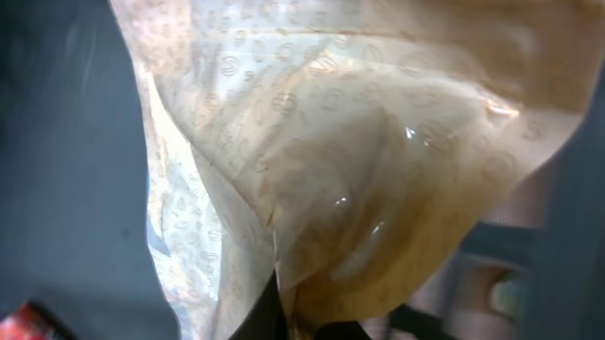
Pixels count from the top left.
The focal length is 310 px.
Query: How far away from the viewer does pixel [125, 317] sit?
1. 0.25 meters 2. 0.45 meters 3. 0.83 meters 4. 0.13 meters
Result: 1
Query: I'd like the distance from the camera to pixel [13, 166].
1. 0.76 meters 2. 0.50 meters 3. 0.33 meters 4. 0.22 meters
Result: 4
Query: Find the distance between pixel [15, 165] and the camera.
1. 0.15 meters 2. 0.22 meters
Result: 2
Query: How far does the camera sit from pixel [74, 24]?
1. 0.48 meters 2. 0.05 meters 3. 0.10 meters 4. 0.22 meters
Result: 4
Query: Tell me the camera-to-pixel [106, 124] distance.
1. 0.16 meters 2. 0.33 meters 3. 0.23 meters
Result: 3
